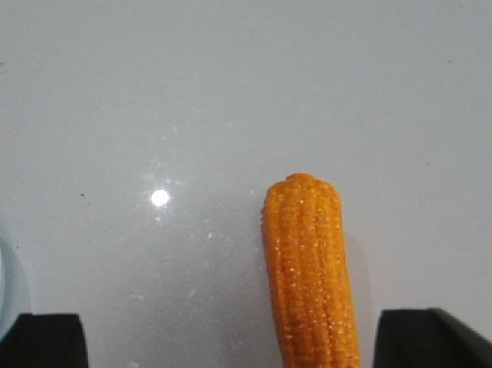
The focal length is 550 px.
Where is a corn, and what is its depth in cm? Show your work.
Position in the image: (312, 300)
Edge pixels: (273, 308), (350, 299)
Apparent size = √((350 − 273)² + (308 − 299)²) = 78 px
Physical size ≈ 4.0 cm
Distance = focal length × physical size / apparent size = 550 × 4.0 / 78 = 28.2 cm
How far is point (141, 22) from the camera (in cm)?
45.7
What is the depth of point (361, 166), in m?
0.360
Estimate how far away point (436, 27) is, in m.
0.404
